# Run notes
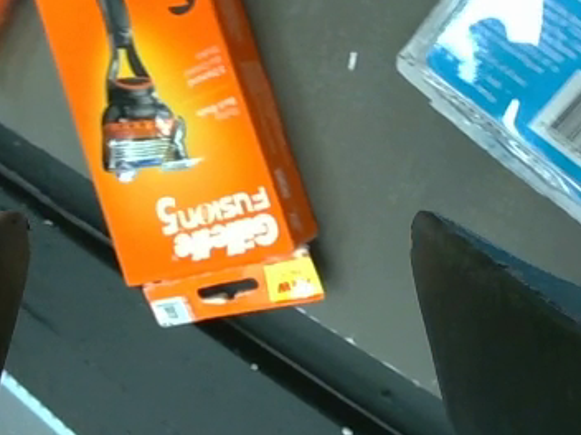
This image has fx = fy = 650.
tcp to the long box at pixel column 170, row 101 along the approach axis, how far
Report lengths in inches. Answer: Approximately 4.9 in
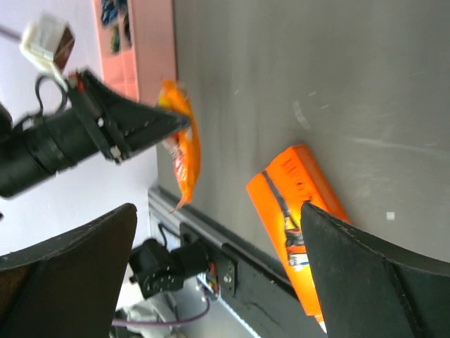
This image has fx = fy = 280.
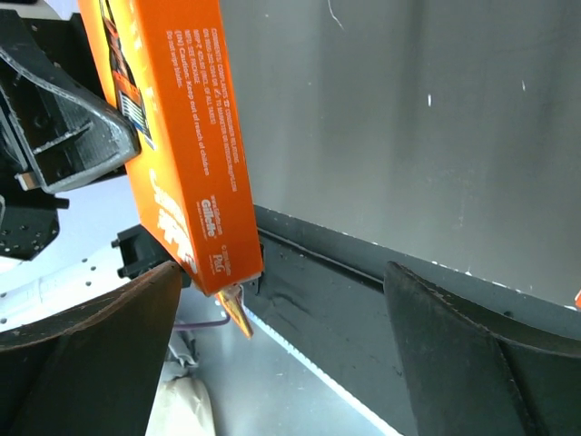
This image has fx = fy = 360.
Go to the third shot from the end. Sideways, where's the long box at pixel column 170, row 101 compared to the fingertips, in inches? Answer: Left: 1.0 in
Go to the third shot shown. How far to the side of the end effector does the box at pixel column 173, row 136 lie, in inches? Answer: Left: 1.2 in
